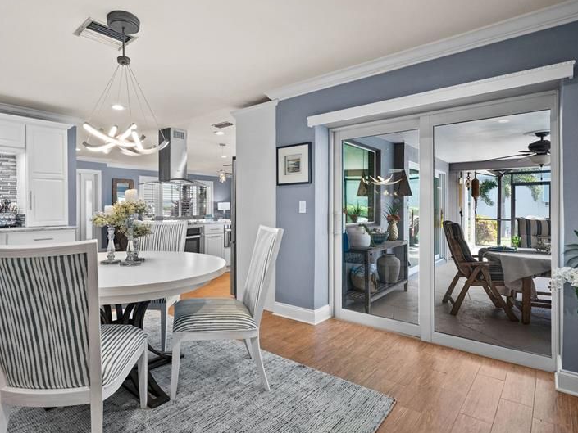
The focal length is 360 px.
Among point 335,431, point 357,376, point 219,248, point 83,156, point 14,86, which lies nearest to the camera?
point 335,431

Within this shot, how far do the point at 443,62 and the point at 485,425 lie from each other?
2.39 metres

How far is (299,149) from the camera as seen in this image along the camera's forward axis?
3597 mm

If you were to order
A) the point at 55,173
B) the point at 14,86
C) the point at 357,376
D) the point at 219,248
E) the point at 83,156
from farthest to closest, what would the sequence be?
the point at 83,156
the point at 219,248
the point at 55,173
the point at 14,86
the point at 357,376

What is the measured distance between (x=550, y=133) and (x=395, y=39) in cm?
123

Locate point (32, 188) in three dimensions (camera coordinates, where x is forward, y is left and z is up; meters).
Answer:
(3.75, 2.97, 0.32)

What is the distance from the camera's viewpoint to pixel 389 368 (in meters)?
2.61

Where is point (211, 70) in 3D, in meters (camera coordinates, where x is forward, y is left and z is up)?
(3.05, 0.70, 1.30)

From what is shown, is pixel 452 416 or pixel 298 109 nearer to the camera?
pixel 452 416

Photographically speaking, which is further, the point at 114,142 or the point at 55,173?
the point at 55,173

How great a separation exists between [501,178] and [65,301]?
3.02 meters

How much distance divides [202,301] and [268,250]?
1.97 feet

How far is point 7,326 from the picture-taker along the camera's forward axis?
123cm

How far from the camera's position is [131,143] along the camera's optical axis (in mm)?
2698

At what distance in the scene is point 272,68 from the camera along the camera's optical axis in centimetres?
310

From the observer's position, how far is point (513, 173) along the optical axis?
9.42 feet

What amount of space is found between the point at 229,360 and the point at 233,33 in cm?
232

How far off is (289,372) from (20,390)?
5.21 ft

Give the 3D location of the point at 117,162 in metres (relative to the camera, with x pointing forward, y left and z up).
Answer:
(8.60, 4.42, 1.39)

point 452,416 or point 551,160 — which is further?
point 551,160

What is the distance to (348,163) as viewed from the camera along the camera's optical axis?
3635mm

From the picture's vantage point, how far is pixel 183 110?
4269 mm

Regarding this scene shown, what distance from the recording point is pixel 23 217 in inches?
150
